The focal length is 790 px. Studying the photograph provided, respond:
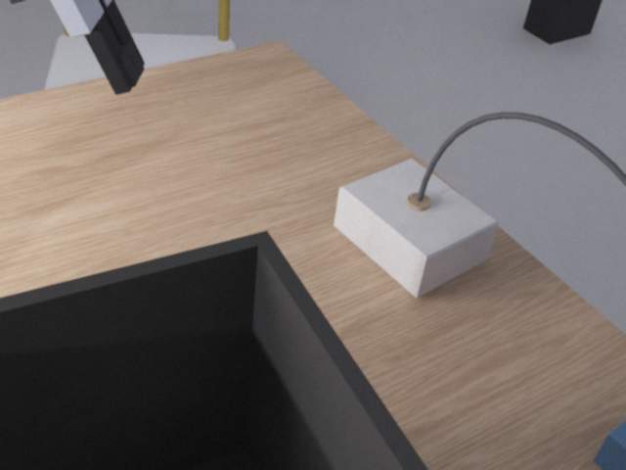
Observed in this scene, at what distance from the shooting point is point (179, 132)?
0.96 metres

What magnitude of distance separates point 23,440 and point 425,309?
403 mm

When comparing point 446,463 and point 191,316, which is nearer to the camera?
point 191,316

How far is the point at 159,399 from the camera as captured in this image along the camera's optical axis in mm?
539

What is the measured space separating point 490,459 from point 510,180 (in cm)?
191.7

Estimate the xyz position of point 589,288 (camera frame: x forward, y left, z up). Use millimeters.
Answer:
(2125, -744, -144)

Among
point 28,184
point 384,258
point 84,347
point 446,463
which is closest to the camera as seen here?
point 84,347

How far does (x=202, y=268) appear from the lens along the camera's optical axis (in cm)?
47.8

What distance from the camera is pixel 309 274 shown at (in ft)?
2.60

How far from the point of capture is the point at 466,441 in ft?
2.16

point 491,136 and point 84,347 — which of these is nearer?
point 84,347

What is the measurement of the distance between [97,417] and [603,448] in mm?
398

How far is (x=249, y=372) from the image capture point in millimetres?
566

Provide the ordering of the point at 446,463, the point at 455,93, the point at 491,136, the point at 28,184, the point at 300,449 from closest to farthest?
the point at 300,449 < the point at 446,463 < the point at 28,184 < the point at 491,136 < the point at 455,93

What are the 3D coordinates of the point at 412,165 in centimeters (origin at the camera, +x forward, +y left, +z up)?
(85.7, -10.8, 7.5)

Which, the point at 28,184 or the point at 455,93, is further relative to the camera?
the point at 455,93

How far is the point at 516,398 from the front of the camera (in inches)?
27.47

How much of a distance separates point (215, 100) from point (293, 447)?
1.990 ft

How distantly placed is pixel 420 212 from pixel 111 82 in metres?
0.43

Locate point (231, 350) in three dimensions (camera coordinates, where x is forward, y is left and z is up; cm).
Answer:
(54.0, 5.6, -7.9)

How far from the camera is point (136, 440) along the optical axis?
55.5 centimetres

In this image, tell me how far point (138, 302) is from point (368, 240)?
0.38 m

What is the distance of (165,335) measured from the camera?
50.0 centimetres
